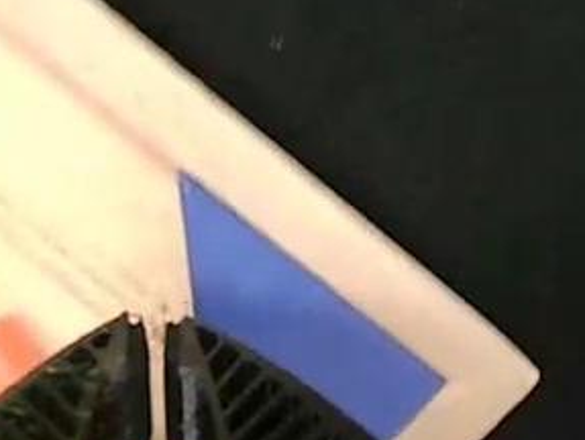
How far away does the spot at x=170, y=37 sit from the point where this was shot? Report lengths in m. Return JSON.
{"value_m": 0.122}
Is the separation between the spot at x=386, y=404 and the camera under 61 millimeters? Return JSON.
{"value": false}
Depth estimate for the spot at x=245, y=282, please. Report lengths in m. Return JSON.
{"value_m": 0.126}
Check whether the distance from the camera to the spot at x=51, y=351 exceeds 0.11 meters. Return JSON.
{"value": true}
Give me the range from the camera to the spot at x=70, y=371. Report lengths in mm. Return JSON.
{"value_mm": 112}
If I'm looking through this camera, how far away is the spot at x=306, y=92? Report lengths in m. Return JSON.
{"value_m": 0.125}
